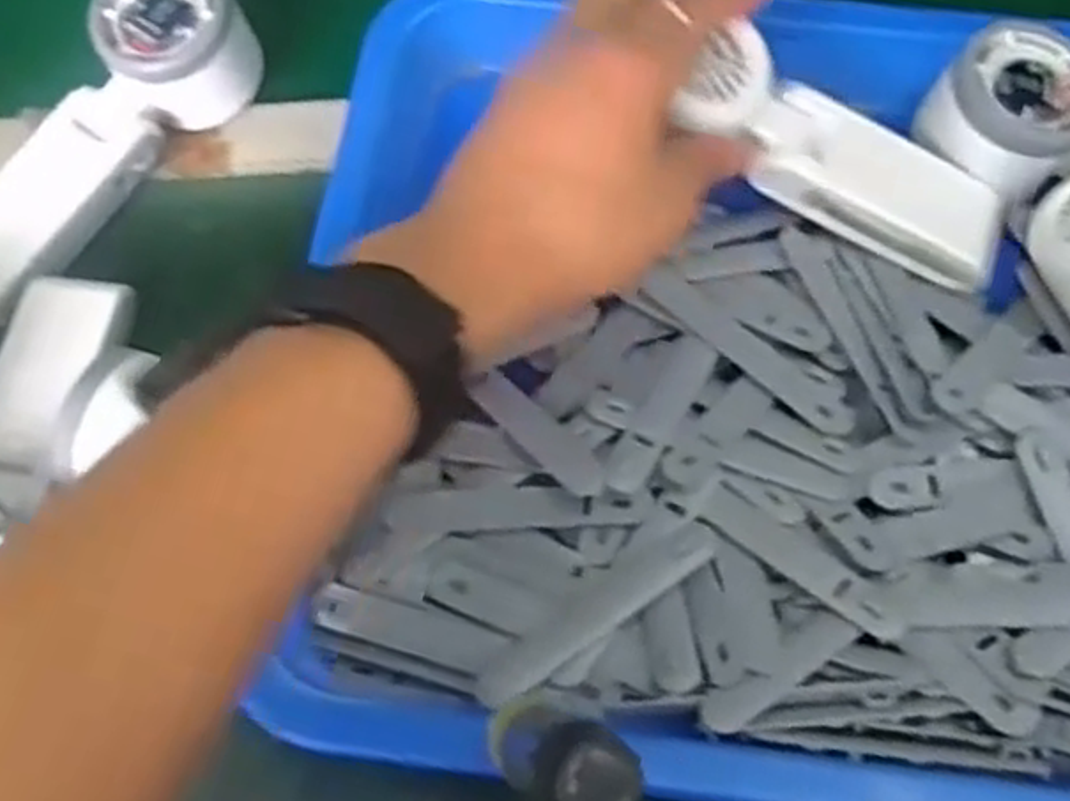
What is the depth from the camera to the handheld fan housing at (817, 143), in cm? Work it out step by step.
Edge pixels: (696, 67), (990, 274)
Physical span across the view ≈ 13.8 cm
Span in pixels = √((990 − 696)² + (274 − 67)²) = 360 px
Focal length ≈ 1180 px
Depth = focal length × physical span ÷ span in pixels = 1180 × 13.8 ÷ 360 = 45.2 cm
